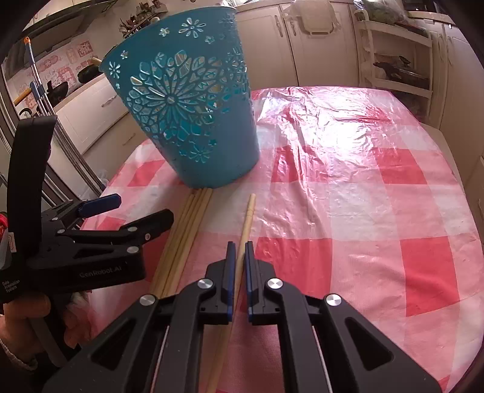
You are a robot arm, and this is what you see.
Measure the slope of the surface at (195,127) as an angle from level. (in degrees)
84°.
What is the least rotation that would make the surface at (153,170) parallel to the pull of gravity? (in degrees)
90°.
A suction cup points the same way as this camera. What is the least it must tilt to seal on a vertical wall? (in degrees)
46°.
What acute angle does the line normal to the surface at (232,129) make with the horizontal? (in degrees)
7°.
